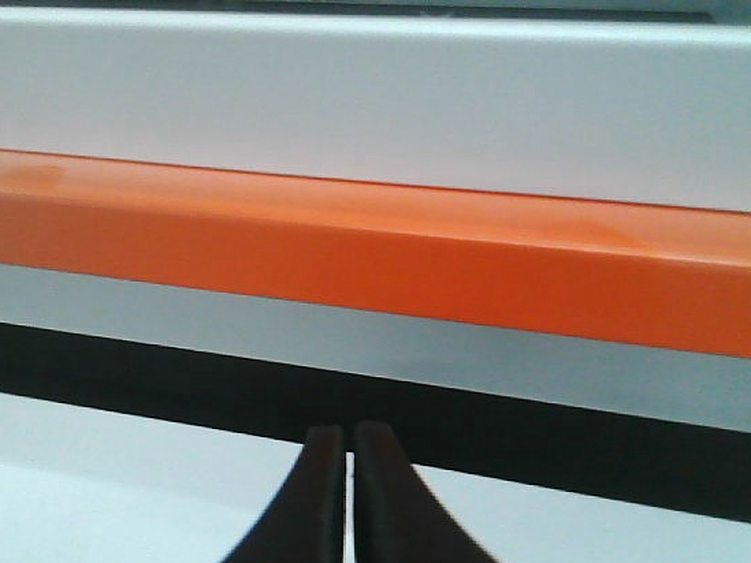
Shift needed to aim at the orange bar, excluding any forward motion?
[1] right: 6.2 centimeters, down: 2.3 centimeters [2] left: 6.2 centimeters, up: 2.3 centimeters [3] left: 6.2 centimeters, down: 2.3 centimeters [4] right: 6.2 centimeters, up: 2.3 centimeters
4
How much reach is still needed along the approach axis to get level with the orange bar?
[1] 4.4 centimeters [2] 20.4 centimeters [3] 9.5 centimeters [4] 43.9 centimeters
1
